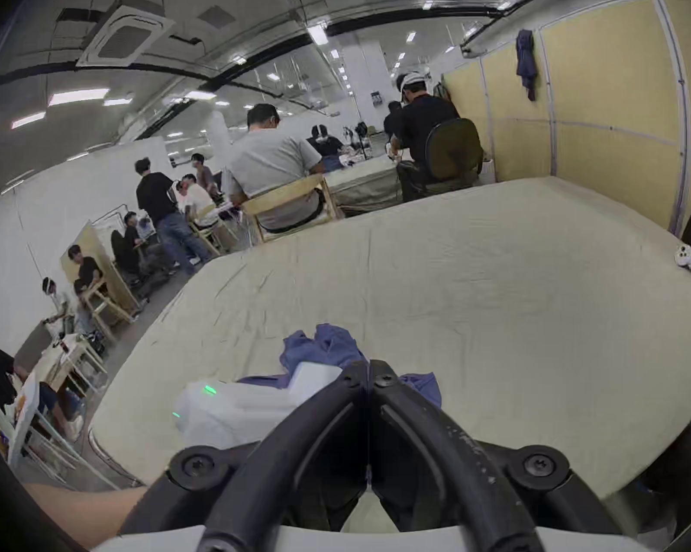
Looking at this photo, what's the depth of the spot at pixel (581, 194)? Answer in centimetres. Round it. It's about 65 cm away.
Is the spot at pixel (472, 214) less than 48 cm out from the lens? Nope.
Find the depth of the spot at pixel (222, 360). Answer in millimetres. It's 604 mm away.
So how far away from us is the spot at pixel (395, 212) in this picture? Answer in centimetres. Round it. Roughly 106 cm from the viewpoint.
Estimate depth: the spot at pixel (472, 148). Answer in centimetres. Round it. 137 cm from the camera.
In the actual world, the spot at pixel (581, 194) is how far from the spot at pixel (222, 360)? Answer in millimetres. Somewhere around 1406 mm.
